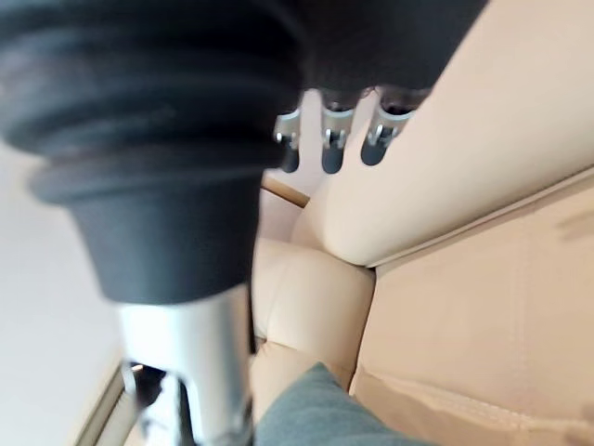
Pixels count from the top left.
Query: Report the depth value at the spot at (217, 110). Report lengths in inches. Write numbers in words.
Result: Two inches.
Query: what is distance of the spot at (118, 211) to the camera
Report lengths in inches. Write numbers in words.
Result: Two inches.
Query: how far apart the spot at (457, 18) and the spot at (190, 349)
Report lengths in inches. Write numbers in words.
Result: Four inches.
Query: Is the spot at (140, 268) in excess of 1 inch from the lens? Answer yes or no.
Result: Yes.
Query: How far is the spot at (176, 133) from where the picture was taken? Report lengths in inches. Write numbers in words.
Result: Two inches.
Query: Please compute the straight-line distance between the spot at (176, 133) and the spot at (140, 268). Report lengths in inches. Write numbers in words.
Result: One inch.
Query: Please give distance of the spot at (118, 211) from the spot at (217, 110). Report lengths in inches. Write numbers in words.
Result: One inch.
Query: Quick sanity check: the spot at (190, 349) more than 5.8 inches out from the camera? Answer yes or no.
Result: No.
